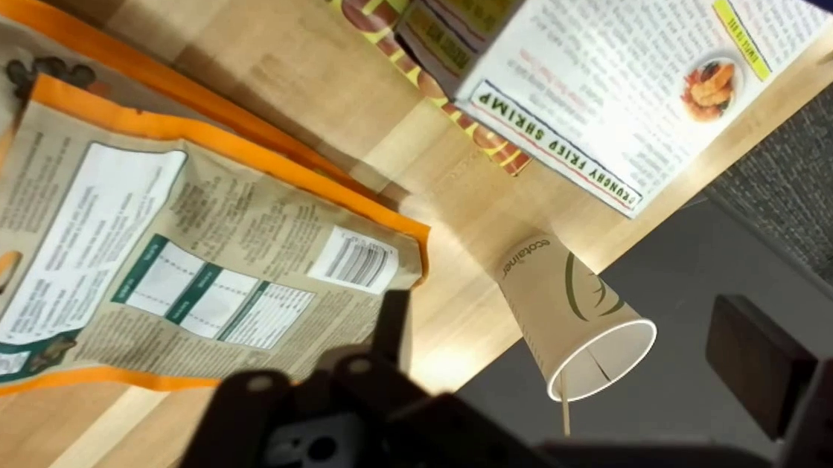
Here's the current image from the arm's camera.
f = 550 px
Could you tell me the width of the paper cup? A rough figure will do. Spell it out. seven centimetres
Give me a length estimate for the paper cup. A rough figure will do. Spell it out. thirteen centimetres
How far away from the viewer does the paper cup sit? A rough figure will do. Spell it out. thirty-nine centimetres
